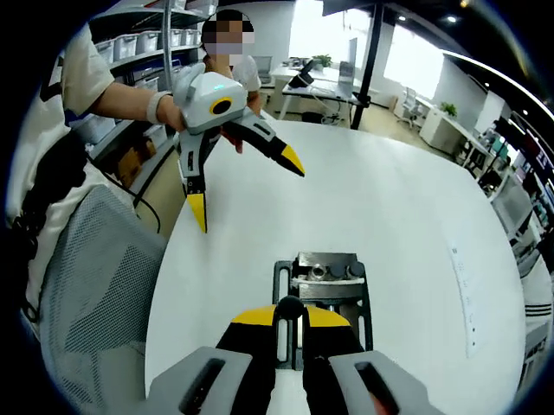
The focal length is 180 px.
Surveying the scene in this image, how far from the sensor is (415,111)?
2.890 metres

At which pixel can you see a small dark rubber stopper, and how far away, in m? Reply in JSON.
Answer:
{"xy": [289, 306], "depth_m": 0.116}

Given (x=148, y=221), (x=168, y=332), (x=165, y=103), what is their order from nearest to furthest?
(x=168, y=332)
(x=165, y=103)
(x=148, y=221)

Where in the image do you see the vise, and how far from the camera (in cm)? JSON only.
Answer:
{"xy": [327, 291], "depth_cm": 19.8}

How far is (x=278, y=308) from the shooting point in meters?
0.115

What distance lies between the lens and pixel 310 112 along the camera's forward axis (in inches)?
78.18

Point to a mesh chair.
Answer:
(95,285)

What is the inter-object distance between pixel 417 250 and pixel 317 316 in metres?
0.319

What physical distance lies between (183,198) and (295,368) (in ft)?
4.758

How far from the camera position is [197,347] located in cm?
17.7

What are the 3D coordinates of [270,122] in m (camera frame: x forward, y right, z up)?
(0.559, -0.052, 0.332)

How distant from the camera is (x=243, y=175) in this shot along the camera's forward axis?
0.375m

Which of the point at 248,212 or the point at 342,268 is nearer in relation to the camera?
the point at 342,268

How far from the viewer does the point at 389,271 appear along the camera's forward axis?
0.265 m

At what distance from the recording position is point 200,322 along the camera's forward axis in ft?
0.655

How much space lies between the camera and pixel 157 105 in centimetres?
20.4

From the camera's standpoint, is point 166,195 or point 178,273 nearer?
point 178,273

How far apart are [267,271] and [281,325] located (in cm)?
8.0

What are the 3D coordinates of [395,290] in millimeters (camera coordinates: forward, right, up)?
(245, 178, -116)

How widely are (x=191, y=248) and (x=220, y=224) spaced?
64 mm
